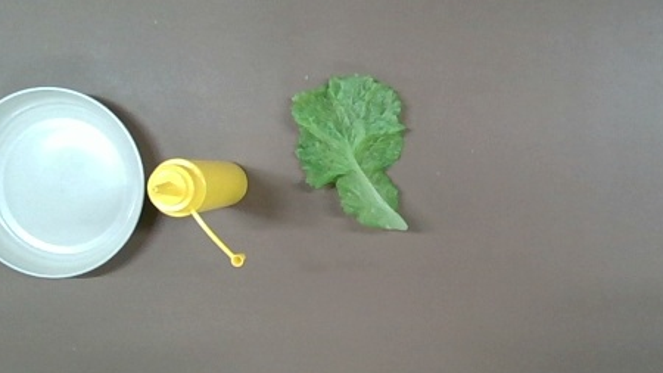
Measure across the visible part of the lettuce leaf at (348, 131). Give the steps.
Real size ≈ 14.0 cm
Edge pixels: (347, 77), (351, 214)
Size in the image = √((351 - 347)² + (214 - 77)²) = 137 px
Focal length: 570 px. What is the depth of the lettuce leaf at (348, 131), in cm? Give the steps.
Depth = focal length × real size / size in the image = 570 × 14.0 / 137 = 58.2 cm
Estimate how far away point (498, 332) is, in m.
0.60
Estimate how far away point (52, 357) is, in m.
0.62
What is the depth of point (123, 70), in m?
0.60
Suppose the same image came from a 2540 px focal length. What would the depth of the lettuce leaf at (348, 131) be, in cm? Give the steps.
Depth = focal length × real size / size in the image = 2540 × 14.0 / 137 = 259.6 cm
